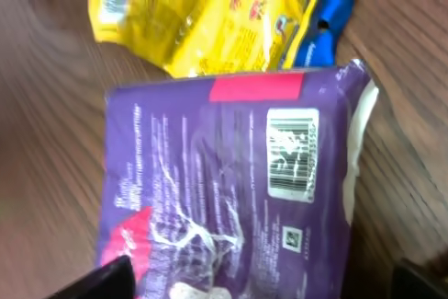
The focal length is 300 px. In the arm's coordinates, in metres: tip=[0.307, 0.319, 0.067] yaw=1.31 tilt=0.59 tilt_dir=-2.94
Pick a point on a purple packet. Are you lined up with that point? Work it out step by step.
Purple packet: at (231, 155)
Going straight down, the gripper lands at: (273, 261)
Offset right in the picture ~ -0.016 m
Offset up in the picture ~ 0.039 m
Picture right, in the arm's axes = (cos(yaw), sin(yaw)) = (cos(1.31), sin(1.31)) = (0.258, 0.966)
Picture up, in the arm's axes = (-sin(yaw), cos(yaw)) = (-0.966, 0.258)
Move = offset right * picture right + offset up * picture up = -0.016 * (0.258, 0.966) + 0.039 * (-0.966, 0.258) = (-0.042, -0.005) m
New position = tip + move = (0.307, 0.319) + (-0.042, -0.005) = (0.265, 0.314) m
Distance to move = sqrt((-0.042)**2 + (-0.005)**2) = 0.042 m
Lined up (within 0.02 m)? 0.042 >= 0.02, so no
